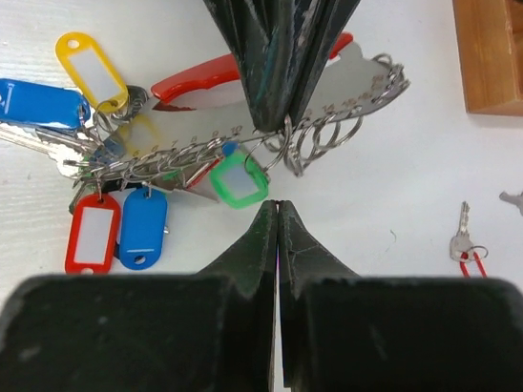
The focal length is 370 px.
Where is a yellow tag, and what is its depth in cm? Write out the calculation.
Pixel: (94, 73)
Endpoints: (65, 34), (118, 109)
Span in pixels = √((118 - 65)² + (109 - 34)²) = 92 px
Real span ≈ 5.0 cm
Depth = focal length · real span / span in pixels = 370 · 5.0 / 92 = 20.1 cm
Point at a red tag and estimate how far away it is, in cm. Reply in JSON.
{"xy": [95, 223], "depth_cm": 19.2}
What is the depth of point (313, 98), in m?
0.154
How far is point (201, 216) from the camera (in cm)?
22.5
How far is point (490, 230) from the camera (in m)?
0.345
